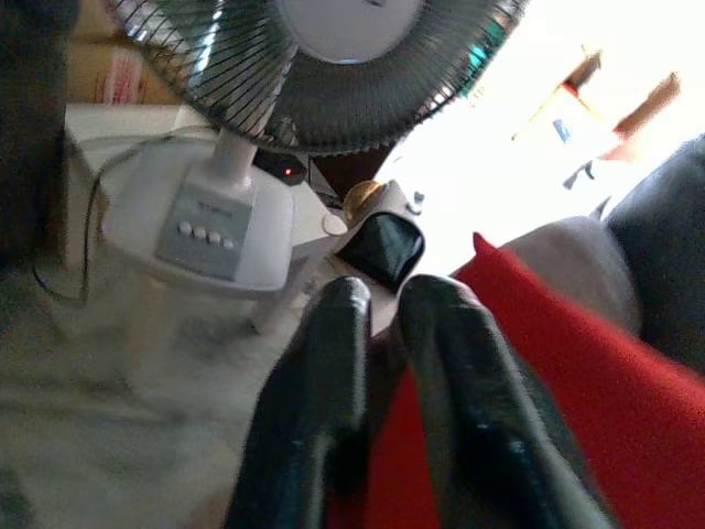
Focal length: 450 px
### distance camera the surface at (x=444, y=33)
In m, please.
about 0.368m

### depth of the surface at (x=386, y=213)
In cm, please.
about 103.8cm

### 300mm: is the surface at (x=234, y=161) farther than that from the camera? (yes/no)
yes

